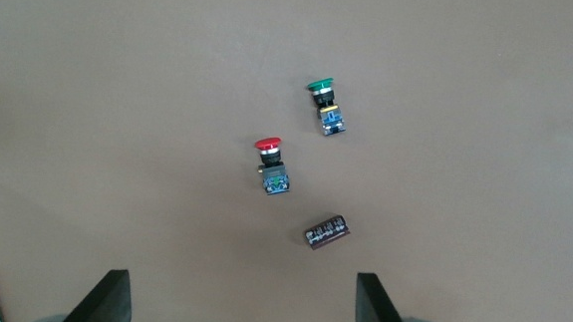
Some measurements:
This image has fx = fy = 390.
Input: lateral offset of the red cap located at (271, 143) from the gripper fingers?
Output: right 1.3 cm
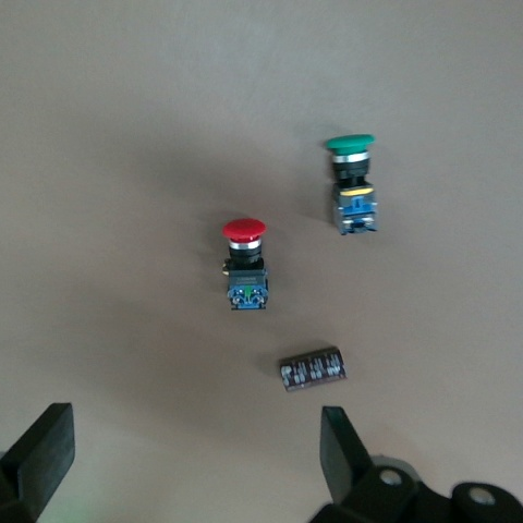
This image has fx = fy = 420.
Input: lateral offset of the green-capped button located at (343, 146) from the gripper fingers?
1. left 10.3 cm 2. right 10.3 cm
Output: 2.
